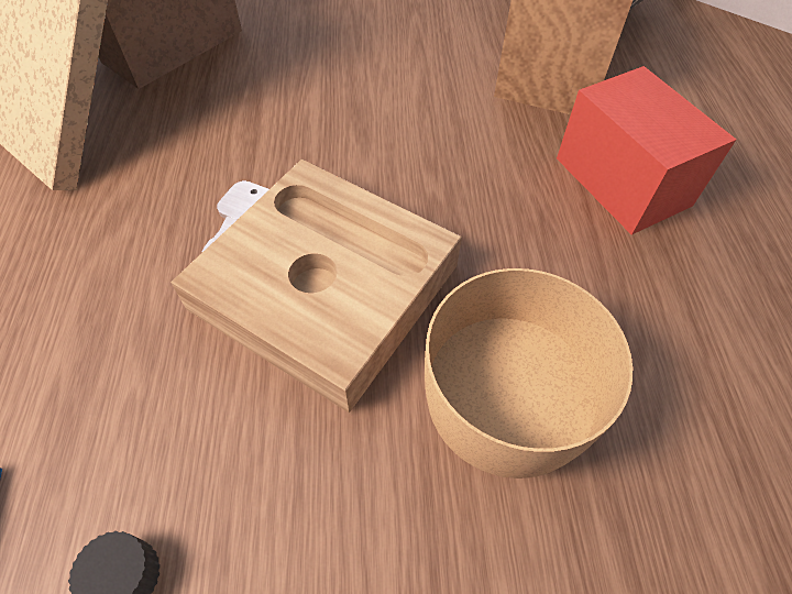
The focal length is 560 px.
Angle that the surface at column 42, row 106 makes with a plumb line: 36°
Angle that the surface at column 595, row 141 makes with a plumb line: 0°
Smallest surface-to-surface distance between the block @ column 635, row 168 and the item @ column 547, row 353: 78 millimetres
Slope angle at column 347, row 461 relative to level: 0°
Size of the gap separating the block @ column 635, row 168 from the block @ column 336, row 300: 91 millimetres
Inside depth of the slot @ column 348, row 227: 9 millimetres
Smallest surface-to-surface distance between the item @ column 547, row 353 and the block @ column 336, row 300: 15 millimetres
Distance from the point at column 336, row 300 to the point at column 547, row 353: 96 millimetres
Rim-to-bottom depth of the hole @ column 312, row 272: 11 millimetres
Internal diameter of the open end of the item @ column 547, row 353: 74 millimetres
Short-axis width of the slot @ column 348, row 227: 21 millimetres
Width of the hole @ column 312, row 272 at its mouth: 22 millimetres
